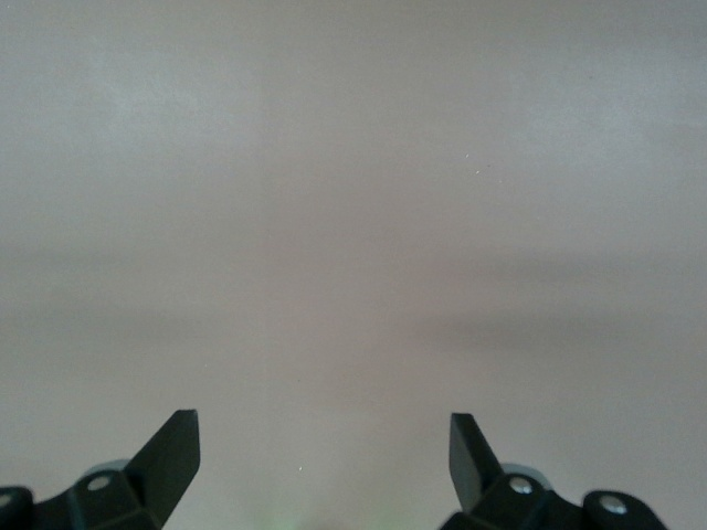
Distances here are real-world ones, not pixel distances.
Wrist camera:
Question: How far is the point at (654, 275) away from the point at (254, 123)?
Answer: Somewhere around 535 mm.

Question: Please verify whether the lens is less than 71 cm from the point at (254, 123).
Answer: Yes.

